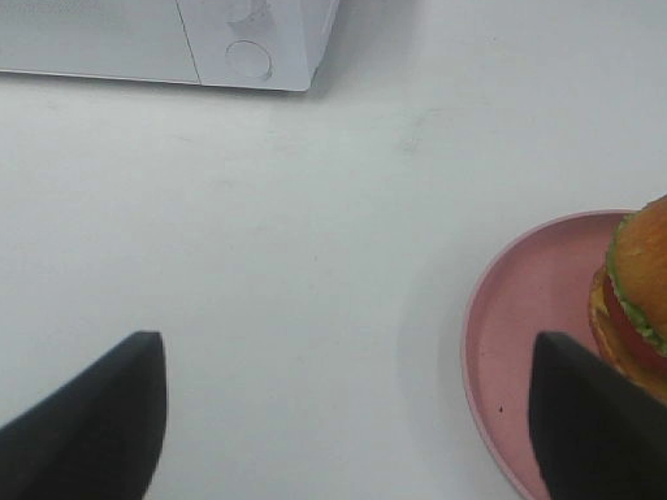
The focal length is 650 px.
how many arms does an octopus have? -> An octopus has eight arms.
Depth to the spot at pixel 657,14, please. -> around 58.0 cm
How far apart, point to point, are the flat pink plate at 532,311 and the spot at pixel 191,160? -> around 27.6 cm
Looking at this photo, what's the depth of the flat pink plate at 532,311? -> around 39.8 cm
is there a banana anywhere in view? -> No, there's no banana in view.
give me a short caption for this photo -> A wrist camera view of a pale tabletop with a burger at the right and a grey boxy object at the top.
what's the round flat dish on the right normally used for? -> serving food
